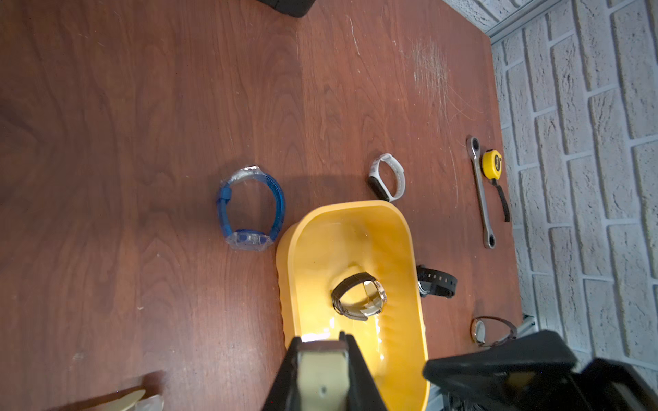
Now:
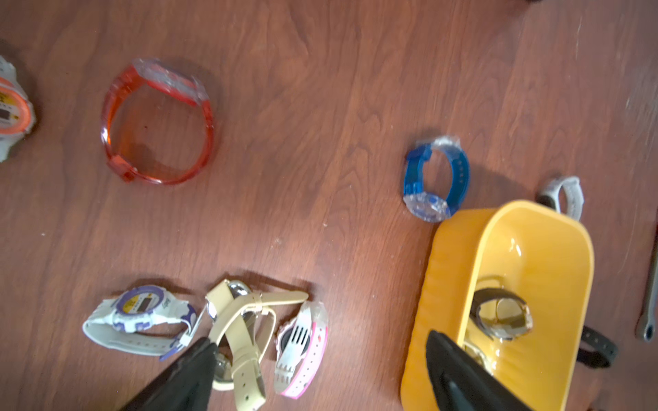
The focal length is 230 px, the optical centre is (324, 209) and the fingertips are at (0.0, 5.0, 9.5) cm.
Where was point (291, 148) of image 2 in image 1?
[53, 250]
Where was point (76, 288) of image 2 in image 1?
out of view
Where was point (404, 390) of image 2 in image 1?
out of view
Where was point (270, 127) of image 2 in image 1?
[9, 240]
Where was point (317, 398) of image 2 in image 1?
out of view
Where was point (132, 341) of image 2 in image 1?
out of view
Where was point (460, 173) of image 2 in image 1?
[277, 193]
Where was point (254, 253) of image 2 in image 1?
[46, 387]
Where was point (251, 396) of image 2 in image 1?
out of view
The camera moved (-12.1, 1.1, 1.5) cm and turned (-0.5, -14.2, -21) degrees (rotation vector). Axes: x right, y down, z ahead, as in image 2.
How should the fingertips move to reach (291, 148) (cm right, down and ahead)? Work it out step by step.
Match in image 1: (53, 250)
Lens distortion: small
With the camera's turn undone = (53, 250) rotated by (0.5, 14.2, 21) degrees = (162, 169)
Disparity in x = 162 - 291 = -129 px
Pixels from centre = 162 - 324 = -162 px
Depth = (focal length * move right - pixels from centre * move ahead) / disparity = (230 * (-12.1) - (-162) * 1.5) / (-129) = (-2783 - (-243)) / (-129) = -2540 / (-129) = 19.7 cm
Right of the camera ~ -2.9 cm
Down from the camera ~ -4.9 cm
Offset = (right, down, depth) - fingertips = (-2.9, -4.9, 19.7) - (0.0, 5.0, 9.5) = (-2.9, -9.9, 10.2) cm
If I closed now, would that point be between the fingertips? no
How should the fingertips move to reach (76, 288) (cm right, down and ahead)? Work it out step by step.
Match in image 1: out of view, so can't triangulate
Estimated depth ~ 16.1 cm
Right of the camera ~ -17.4 cm
Down from the camera ~ 5.2 cm
Offset = (right, down, depth) - fingertips = (-17.4, 5.2, 16.1) - (0.0, 5.0, 9.5) = (-17.4, 0.2, 6.6) cm
If I closed now, would that point be between the fingertips? no
